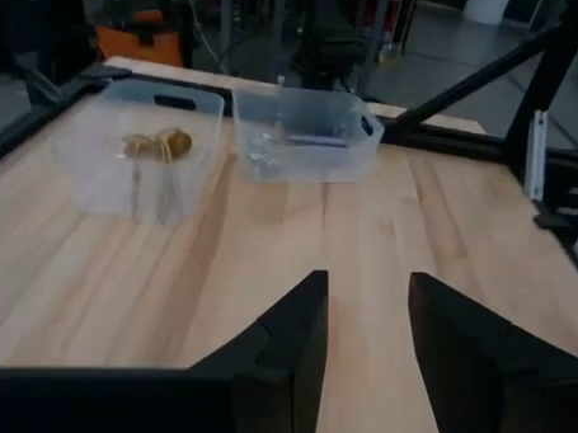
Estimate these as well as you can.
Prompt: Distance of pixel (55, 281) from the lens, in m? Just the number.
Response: 0.391

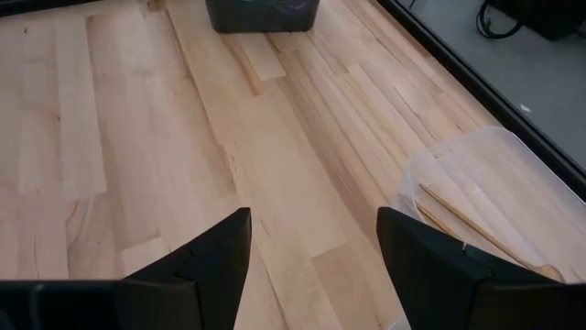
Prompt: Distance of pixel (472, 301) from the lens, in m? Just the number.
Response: 0.061

